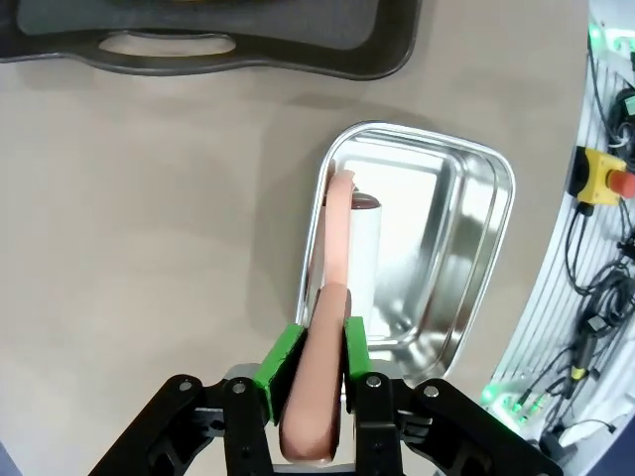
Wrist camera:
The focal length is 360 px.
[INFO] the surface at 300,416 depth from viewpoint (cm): 10.4
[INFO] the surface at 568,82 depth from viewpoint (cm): 24.1
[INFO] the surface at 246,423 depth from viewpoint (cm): 8.6
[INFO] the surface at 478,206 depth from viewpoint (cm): 23.5
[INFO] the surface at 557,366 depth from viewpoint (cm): 61.2
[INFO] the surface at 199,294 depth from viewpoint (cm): 25.3
